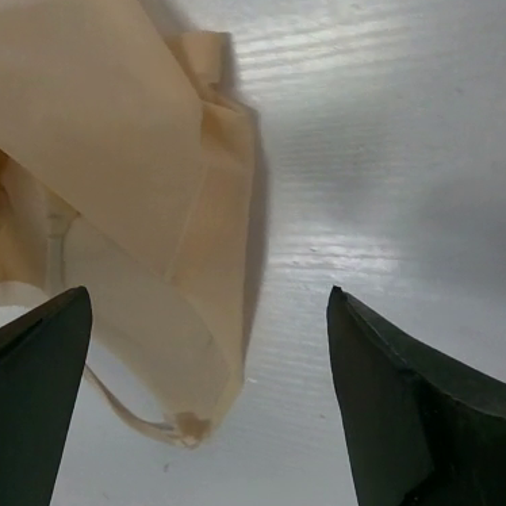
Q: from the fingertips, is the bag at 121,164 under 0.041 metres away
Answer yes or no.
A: No
